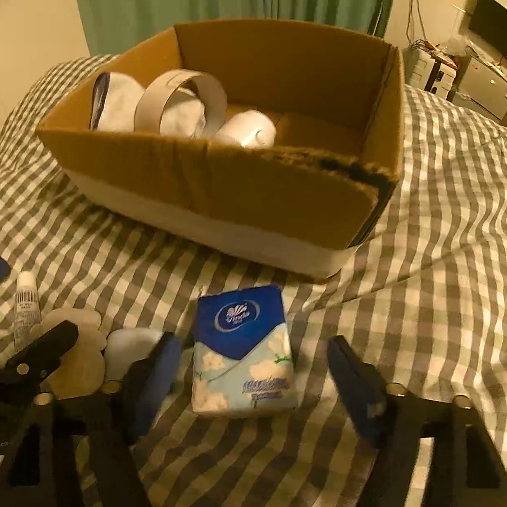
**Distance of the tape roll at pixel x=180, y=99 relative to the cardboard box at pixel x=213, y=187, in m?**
0.116 m

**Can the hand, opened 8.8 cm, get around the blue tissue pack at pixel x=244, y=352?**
yes

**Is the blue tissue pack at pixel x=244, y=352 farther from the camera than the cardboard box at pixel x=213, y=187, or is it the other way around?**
the blue tissue pack

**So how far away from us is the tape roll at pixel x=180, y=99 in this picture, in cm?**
15.5 cm

